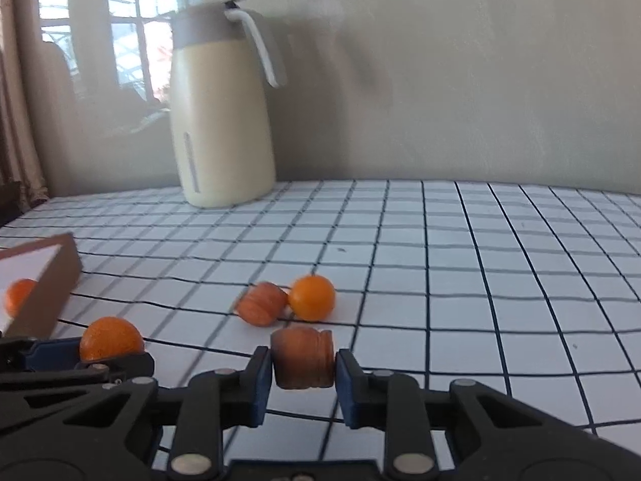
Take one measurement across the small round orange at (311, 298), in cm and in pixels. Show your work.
True size: about 3.1 cm
Endpoints: (288, 298), (335, 298)
Size in pixels = 335 - 288 = 47 px
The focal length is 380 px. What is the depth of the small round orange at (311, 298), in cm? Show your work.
Distance = focal length * true size / size in pixels = 380 * 3.1 / 47 = 25.1 cm
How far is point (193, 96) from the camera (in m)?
0.42
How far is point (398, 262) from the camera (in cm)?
31.9
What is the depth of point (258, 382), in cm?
10.5
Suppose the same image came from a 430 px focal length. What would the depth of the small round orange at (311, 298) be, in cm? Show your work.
Distance = focal length * true size / size in pixels = 430 * 3.1 / 47 = 28.4 cm
